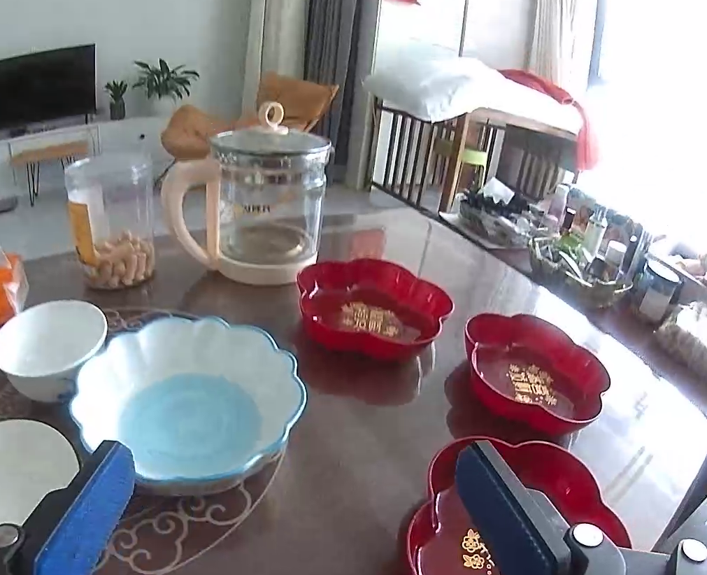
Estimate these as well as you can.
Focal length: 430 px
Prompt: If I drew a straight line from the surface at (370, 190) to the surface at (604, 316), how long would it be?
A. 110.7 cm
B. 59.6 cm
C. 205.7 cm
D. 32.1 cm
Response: C.

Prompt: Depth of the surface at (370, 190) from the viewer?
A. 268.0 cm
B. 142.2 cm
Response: A.

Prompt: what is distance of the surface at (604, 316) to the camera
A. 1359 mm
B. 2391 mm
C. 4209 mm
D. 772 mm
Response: D.

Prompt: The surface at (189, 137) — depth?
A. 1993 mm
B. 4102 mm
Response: A.

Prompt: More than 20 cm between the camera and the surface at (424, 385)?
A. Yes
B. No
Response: A.

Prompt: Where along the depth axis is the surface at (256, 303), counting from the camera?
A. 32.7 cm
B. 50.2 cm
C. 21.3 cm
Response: B.

